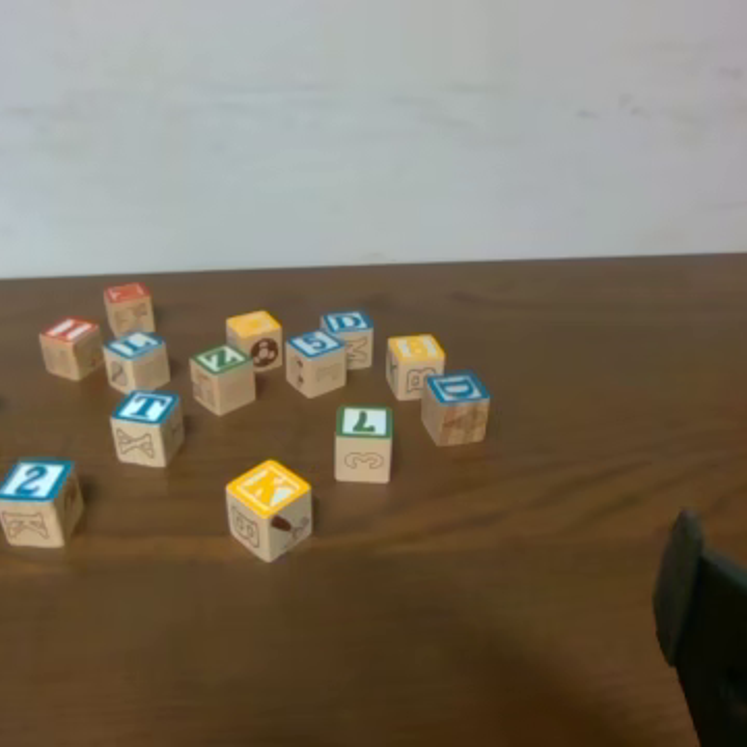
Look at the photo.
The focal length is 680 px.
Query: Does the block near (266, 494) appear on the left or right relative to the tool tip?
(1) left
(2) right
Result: 1
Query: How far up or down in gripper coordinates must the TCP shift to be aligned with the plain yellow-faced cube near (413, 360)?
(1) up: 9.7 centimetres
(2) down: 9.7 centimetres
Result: 2
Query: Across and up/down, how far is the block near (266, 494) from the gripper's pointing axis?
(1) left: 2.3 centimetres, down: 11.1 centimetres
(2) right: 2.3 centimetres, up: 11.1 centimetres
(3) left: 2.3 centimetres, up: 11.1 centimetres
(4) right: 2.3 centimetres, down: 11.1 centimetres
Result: 1
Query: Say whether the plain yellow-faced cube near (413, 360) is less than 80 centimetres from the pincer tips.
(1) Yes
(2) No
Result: 1
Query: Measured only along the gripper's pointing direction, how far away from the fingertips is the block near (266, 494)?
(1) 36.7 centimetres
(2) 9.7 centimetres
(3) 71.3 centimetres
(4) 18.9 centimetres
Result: 4
